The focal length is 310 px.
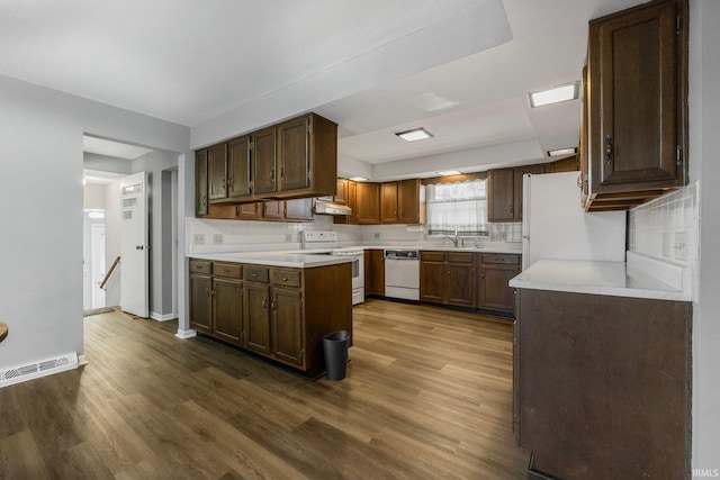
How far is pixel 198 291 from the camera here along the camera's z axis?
3.49 m

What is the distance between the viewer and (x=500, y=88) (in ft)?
7.06

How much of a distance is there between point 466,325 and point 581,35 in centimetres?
315

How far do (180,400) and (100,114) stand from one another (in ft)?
9.03

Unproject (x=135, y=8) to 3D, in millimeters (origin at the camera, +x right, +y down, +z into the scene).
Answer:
(-1284, -1325, 1787)

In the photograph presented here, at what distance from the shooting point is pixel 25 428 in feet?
6.07

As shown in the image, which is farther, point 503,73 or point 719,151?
point 503,73

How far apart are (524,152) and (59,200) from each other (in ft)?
16.8

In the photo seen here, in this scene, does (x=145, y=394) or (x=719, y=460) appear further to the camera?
(x=145, y=394)

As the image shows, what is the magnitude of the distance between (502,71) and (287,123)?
1765 mm

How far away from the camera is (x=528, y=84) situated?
210cm

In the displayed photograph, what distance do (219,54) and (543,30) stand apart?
81.7 inches

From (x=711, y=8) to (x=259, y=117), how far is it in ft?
9.56

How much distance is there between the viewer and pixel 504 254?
13.9ft

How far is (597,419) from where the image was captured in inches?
51.9

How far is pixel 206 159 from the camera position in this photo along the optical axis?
367 centimetres

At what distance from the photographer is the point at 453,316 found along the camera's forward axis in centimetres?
435

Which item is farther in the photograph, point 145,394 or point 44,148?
point 44,148

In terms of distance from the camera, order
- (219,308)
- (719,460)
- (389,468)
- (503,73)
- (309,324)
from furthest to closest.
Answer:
1. (219,308)
2. (309,324)
3. (503,73)
4. (389,468)
5. (719,460)

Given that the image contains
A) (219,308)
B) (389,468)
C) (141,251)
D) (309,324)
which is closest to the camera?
(389,468)

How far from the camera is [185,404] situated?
211cm

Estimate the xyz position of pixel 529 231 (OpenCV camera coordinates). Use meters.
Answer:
(1.69, -0.09, 3.12)

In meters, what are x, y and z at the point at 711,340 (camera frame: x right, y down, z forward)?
(1.23, 0.35, 1.10)
